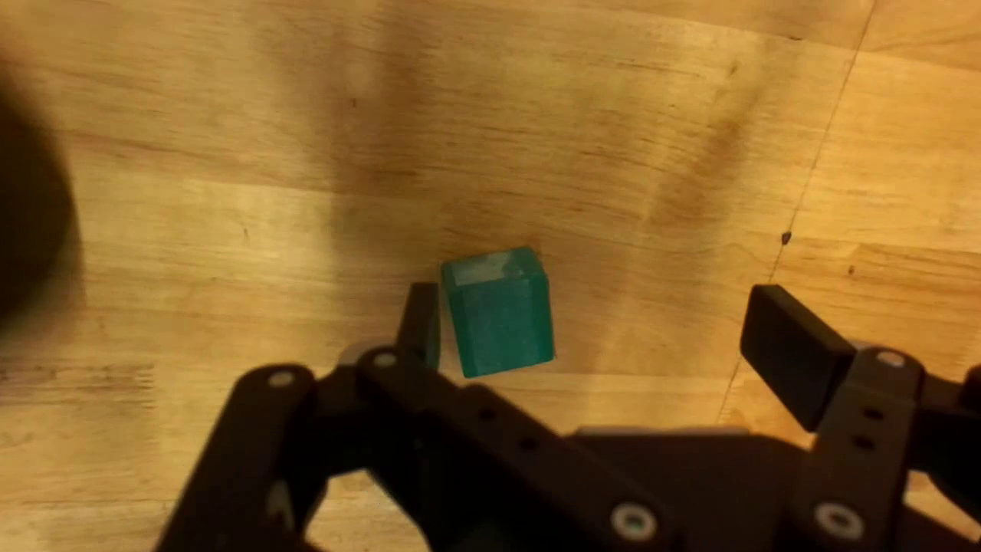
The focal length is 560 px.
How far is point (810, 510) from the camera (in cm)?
7.0
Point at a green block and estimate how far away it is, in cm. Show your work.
Pixel: (495, 284)
Edges: (489, 253), (512, 368)
Span in the image = sqrt((512 - 489)^2 + (368 - 253)^2) = 117 px
Real span ≈ 4.6 cm
Distance = focal length * real span / span in the image = 560 * 4.6 / 117 = 22.0 cm
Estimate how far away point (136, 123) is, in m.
0.190
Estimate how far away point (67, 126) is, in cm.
18.6
